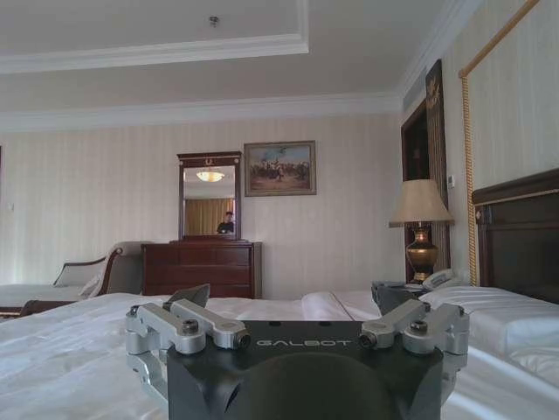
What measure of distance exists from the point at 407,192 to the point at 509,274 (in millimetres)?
907

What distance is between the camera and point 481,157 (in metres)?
1.969

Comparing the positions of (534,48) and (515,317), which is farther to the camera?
(534,48)

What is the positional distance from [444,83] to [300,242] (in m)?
2.038

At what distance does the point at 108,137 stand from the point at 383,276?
3.532 m

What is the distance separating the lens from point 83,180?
4.068 m

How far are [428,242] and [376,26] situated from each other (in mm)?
1650

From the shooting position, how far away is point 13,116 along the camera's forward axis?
13.717 feet

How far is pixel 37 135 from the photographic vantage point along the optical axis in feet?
13.660

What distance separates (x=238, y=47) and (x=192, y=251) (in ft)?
6.326

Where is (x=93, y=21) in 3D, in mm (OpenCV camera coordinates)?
(-1401, -1460, 2596)

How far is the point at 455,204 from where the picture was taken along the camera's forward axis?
2.356 meters

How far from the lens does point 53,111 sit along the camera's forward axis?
4067 mm

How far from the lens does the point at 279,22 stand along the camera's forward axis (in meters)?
2.669

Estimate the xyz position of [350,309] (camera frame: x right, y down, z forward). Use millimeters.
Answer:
(267, 348, 1226)

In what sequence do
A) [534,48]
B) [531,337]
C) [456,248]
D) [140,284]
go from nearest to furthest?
[531,337] → [534,48] → [456,248] → [140,284]

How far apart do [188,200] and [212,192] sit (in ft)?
0.981

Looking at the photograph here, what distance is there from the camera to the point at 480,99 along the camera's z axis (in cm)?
197.5

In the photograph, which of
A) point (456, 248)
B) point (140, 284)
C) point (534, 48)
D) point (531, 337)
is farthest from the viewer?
point (140, 284)

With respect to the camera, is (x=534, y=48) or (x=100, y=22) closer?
(x=534, y=48)

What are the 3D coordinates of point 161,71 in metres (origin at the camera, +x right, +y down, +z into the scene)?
(-1.072, -1.314, 3.176)

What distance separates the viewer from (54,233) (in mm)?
4057

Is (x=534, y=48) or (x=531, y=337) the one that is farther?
(x=534, y=48)
